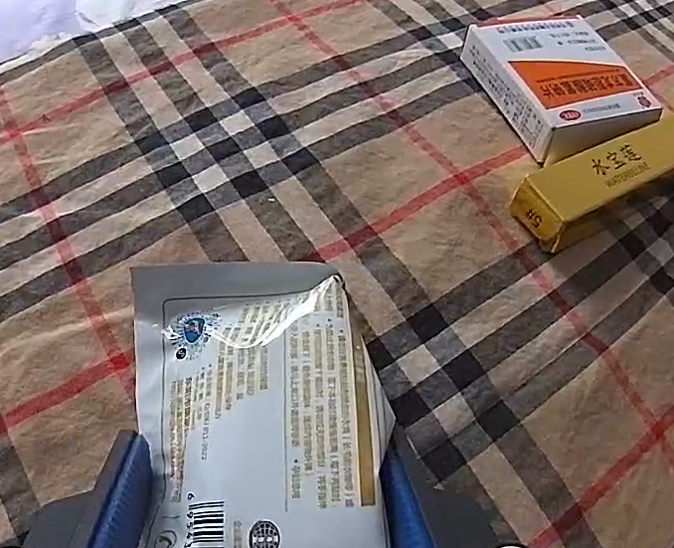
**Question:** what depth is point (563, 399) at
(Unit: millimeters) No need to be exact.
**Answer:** About 139mm.

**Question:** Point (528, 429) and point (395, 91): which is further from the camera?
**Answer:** Point (395, 91).

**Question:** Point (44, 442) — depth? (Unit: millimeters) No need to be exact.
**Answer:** About 120mm.

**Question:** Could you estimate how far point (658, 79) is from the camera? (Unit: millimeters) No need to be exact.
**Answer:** About 210mm.

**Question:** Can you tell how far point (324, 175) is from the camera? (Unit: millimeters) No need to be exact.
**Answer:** About 166mm.

